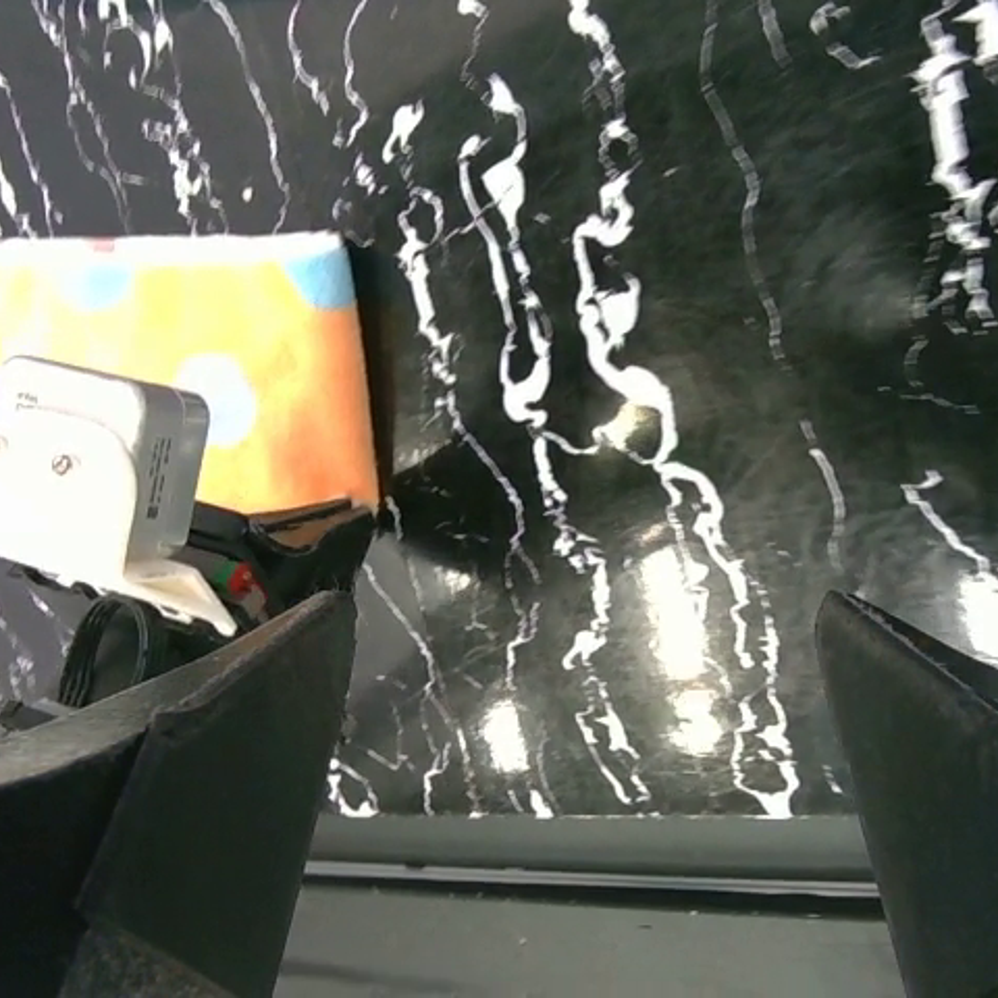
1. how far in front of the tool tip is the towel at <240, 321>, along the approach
19.0 cm.
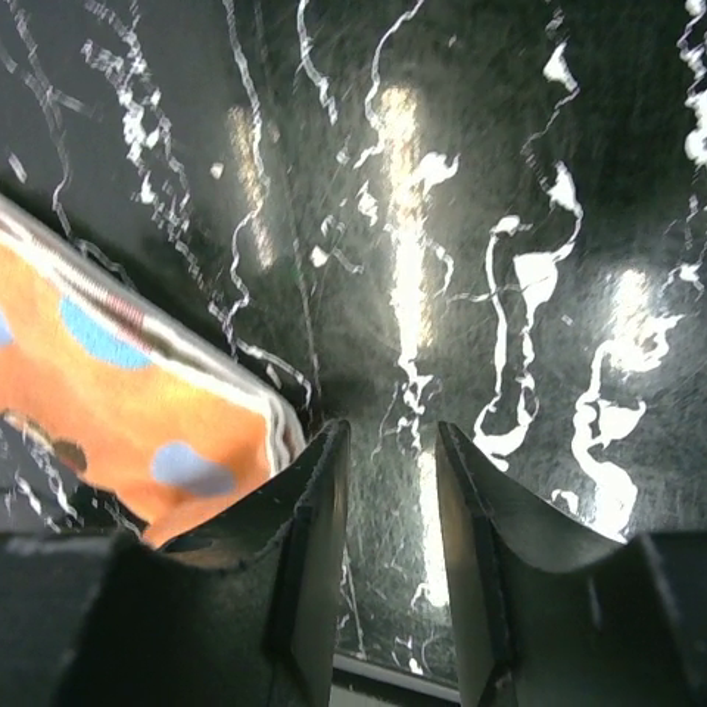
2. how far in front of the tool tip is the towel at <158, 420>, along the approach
7.1 cm.
